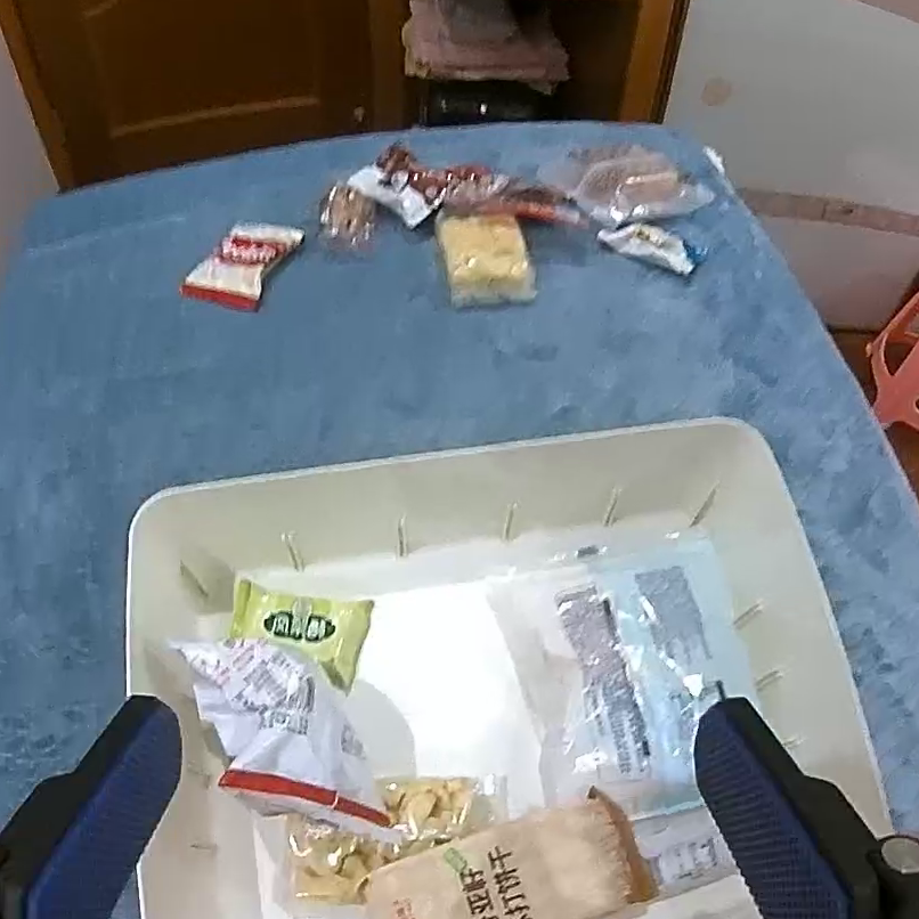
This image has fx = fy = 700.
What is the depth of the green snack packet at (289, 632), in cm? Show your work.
Real size ≈ 7.1 cm
Edge pixels: (230, 622), (360, 645)
Size in the image = sqrt((360 - 230)^2 + (645 - 622)^2) = 132 px
Distance = focal length * real size / size in the image = 700 * 7.1 / 132 = 37.7 cm
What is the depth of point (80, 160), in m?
1.474
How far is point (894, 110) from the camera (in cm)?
85.0
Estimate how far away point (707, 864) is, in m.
0.289
